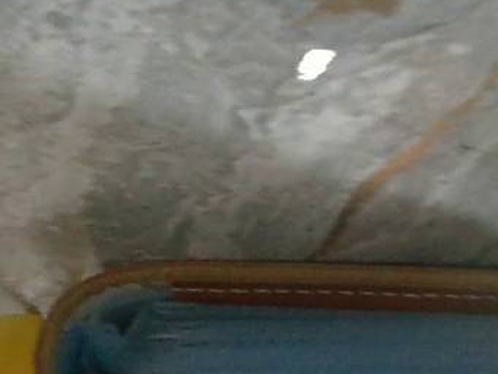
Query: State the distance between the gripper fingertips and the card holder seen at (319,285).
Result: 0.021 m
